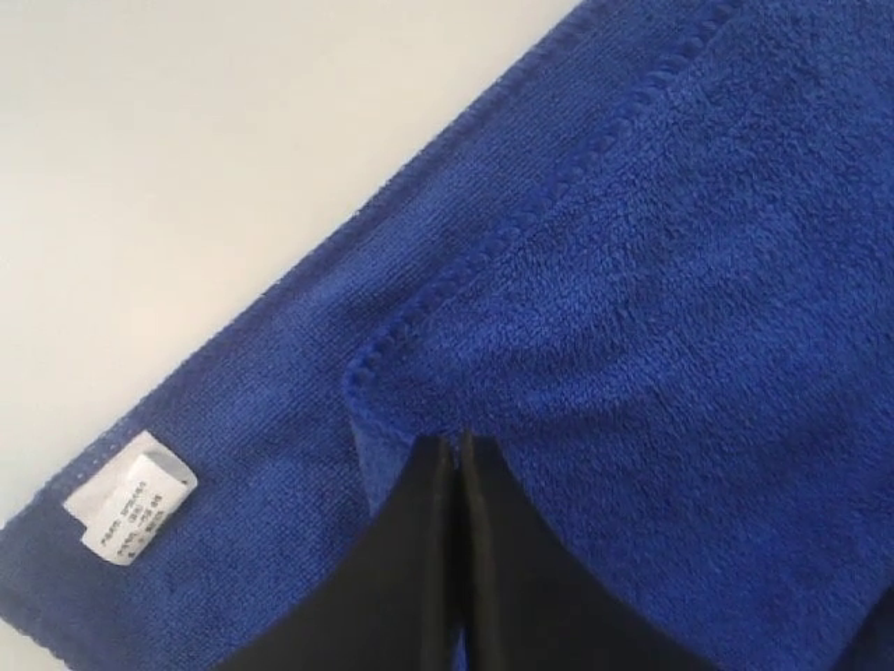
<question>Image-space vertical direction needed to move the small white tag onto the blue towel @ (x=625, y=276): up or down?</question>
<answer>up</answer>
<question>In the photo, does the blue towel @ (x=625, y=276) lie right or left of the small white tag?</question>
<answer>right</answer>
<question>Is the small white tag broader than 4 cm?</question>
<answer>No.</answer>
